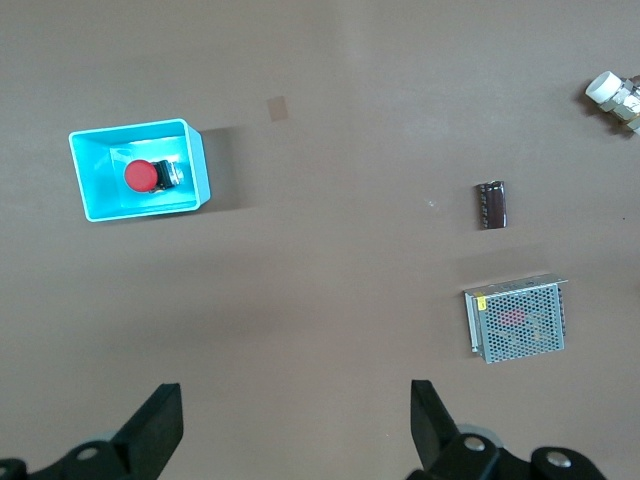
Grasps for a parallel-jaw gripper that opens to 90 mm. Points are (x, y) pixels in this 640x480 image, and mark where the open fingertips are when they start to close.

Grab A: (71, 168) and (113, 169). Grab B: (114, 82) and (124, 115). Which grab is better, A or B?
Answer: A

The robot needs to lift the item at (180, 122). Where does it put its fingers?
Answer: [[126, 114], [134, 150]]

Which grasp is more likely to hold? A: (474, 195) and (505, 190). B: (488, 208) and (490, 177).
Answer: A

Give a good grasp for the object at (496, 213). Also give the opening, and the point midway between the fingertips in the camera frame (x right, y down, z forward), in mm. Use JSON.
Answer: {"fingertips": [[473, 207], [507, 202]], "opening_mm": 47, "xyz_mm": [231, -54, 532]}

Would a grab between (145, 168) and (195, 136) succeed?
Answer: No

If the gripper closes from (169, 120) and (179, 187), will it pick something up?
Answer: No

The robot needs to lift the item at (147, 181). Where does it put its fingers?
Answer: [[148, 152], [152, 199]]

